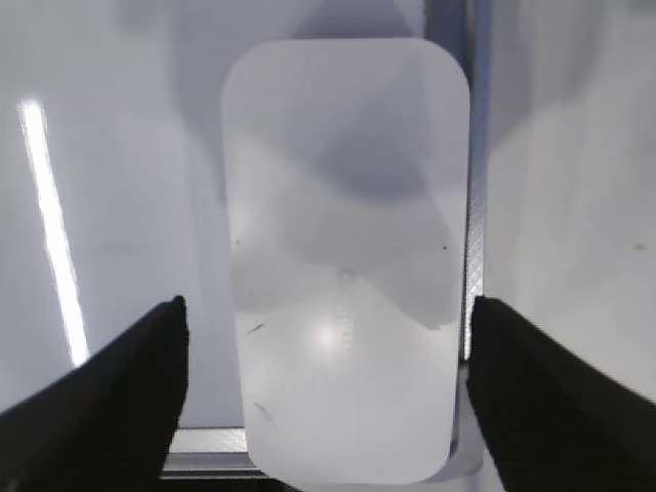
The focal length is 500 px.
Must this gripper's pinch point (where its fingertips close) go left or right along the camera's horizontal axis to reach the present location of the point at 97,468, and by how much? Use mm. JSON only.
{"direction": "left", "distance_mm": 33}

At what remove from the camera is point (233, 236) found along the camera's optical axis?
13.0cm

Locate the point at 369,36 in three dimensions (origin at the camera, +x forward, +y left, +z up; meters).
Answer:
(0.145, -0.011, 0.055)

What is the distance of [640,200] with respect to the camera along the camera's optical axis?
167 millimetres

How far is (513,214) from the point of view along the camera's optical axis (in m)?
0.170

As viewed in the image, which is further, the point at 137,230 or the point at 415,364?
the point at 137,230

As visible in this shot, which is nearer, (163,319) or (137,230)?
(163,319)

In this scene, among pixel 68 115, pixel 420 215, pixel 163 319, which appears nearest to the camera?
pixel 163 319

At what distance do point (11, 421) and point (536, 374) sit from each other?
82 millimetres

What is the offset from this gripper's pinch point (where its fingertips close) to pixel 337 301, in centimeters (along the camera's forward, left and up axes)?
(1.2, -0.3, 0.6)

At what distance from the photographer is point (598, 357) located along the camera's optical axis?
0.186 m

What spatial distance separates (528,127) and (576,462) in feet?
0.371

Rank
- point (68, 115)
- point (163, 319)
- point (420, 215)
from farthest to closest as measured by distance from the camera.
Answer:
1. point (68, 115)
2. point (420, 215)
3. point (163, 319)

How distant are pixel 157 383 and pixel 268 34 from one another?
9.9cm

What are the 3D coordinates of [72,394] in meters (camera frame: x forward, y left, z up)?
(0.079, 0.040, -0.026)

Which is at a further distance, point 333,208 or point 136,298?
point 136,298

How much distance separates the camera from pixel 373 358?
138mm

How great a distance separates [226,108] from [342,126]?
29mm

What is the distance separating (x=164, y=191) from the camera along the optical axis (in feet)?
0.527

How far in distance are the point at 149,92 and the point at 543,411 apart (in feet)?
0.436

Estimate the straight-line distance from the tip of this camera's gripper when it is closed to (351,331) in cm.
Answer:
1.6

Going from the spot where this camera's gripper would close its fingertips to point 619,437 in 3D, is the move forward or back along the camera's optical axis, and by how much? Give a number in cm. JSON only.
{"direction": "back", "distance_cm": 5.4}

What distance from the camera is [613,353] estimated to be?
0.185 m

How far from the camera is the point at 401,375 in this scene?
14.0 centimetres

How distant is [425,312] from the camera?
133mm

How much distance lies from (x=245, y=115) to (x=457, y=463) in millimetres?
138

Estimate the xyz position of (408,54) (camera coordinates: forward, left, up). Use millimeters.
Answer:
(121, -19, 41)
